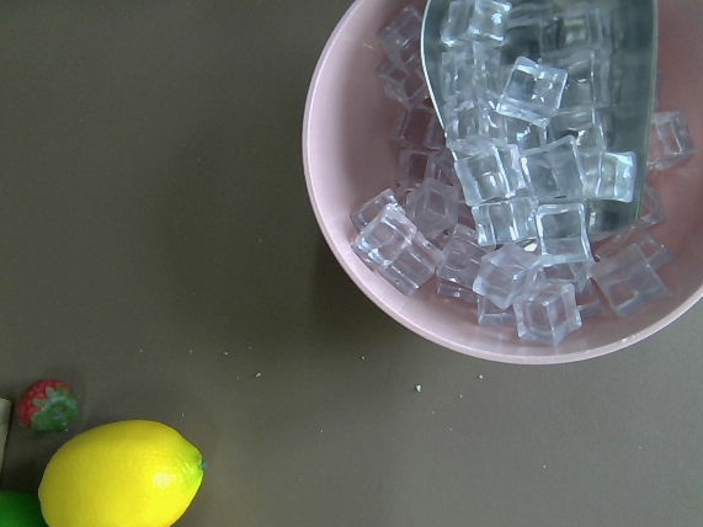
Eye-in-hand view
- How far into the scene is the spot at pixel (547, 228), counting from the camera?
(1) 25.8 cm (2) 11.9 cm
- (1)
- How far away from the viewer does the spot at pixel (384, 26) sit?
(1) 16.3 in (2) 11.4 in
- (2)
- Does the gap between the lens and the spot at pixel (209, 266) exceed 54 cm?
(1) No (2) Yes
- (1)
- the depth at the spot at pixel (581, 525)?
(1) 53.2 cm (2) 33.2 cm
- (2)
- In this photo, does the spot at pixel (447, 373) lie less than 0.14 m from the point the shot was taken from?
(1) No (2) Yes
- (1)
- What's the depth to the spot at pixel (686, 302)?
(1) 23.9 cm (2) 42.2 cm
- (1)
